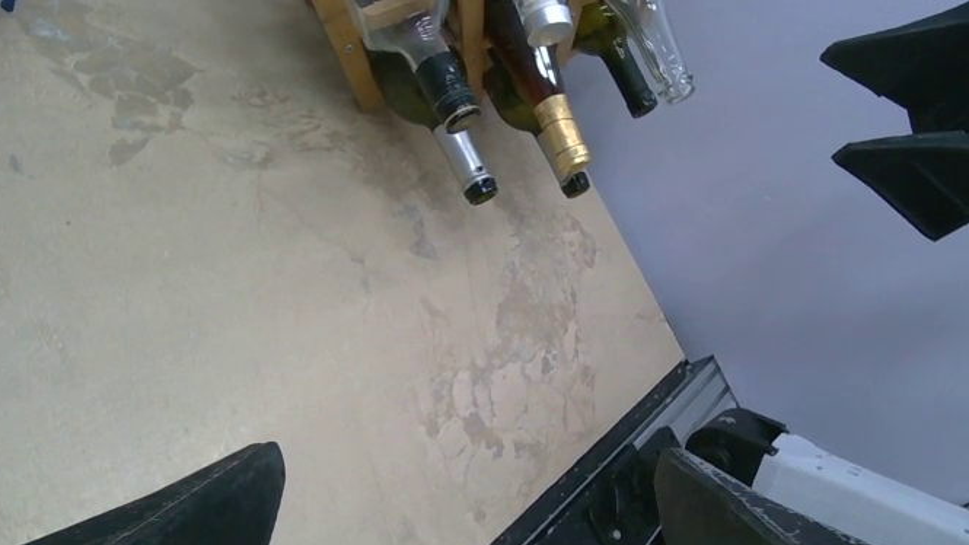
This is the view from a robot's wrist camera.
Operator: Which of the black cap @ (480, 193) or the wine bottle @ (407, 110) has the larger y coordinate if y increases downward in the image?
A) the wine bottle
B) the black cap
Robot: B
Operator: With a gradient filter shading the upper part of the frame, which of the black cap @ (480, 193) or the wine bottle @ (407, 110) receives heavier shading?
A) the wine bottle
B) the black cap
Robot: A
